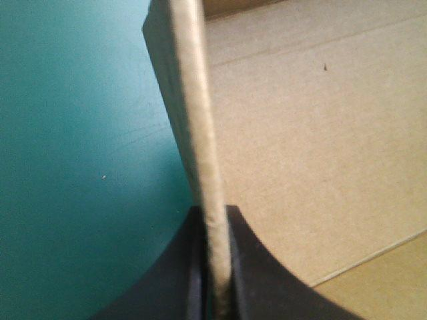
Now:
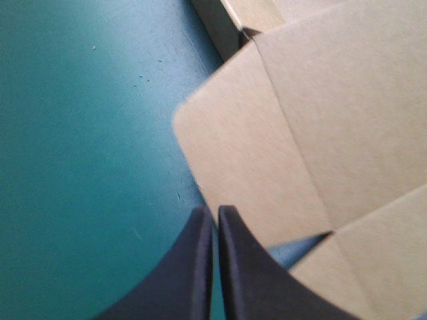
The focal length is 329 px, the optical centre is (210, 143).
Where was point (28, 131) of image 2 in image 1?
[11, 278]
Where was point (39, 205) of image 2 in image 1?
out of view
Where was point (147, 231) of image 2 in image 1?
out of view
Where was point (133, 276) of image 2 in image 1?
out of view
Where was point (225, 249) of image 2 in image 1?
on the gripper
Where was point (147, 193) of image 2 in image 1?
out of view
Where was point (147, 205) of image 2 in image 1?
out of view
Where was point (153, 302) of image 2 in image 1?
on the gripper
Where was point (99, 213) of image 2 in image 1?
out of view
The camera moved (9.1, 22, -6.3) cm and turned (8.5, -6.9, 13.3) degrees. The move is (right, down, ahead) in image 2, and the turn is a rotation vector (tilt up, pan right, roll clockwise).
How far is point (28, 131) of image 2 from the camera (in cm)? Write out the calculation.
Same point in image 1: (11, 278)
Lens distortion: small
With the camera's turn undone = (11, 278) rotated by (-8.5, 6.9, -13.3) degrees = (89, 369)
Parallax in y = 369 - 131 = 238 px
Pixels from centre = 369 - 143 = 226 px
Depth = (focal length * move down - pixels from centre * move ahead) / parallax = (329 * 22 - 226 * (-6.3)) / 238 = (7238 - (-1423.8)) / 238 = 8661.8 / 238 = 36.4 cm
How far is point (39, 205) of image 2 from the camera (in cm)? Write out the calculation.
Same point in image 1: out of view, so can't triangulate
Depth ~ 34.2 cm
